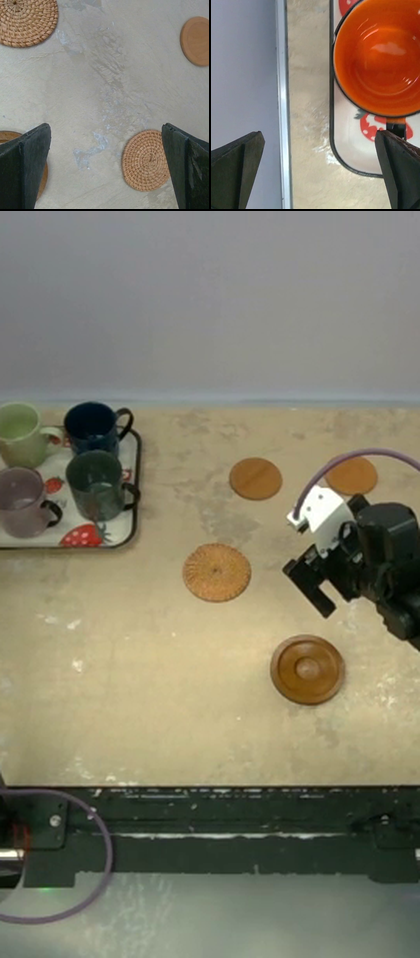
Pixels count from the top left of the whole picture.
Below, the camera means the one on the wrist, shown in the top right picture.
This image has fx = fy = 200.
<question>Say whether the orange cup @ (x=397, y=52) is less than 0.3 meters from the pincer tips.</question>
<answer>Yep</answer>
